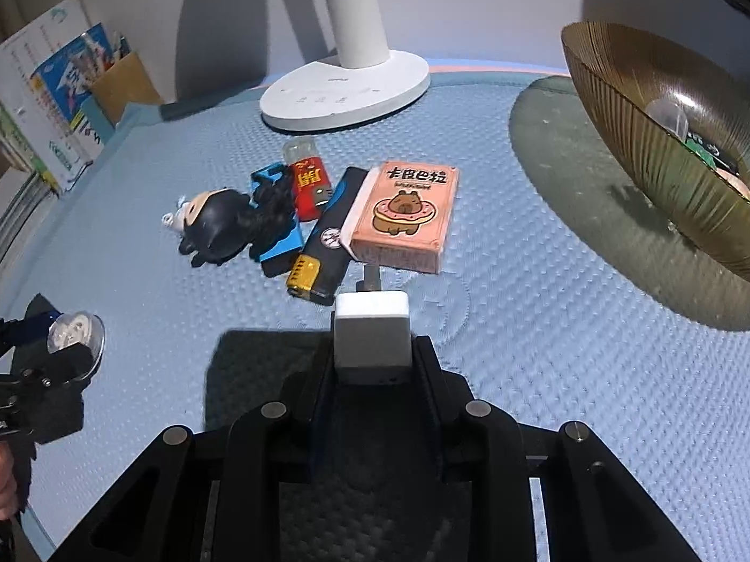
Pick right or left: where is the pink capybara card box at 404,215 relative to the black-haired figurine in the photo?
A: left
B: right
B
Someone wants to drag the black-haired figurine to the white charger plug. Do they drag it right or left in the picture?
A: left
B: right
B
To be at the white charger plug, must the red lighter go farther from the camera or closer to it?
A: closer
B: farther
A
Is the white charger plug over 0.014 meters wide?
A: Yes
B: No
A
The white charger plug remains still. In the picture, must the black-haired figurine travel down or up to get to it?
A: up
B: down
B
For reaching the white charger plug, does the red lighter go up or down in the picture?
A: down
B: up
A
